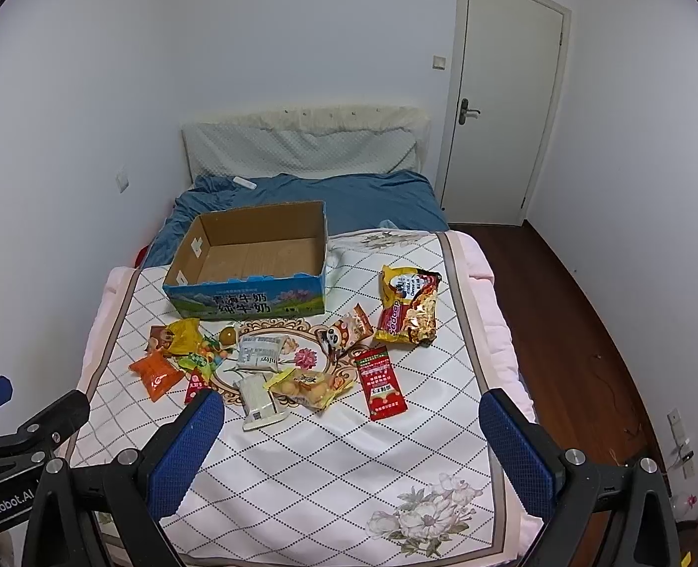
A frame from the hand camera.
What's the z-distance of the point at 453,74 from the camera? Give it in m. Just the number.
1.518
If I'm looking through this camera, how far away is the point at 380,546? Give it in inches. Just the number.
13.2
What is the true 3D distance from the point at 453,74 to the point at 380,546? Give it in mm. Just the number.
2182
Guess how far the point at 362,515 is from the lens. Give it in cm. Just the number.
37.0
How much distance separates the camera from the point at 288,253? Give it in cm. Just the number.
74.2
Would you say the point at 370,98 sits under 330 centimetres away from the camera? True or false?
True.
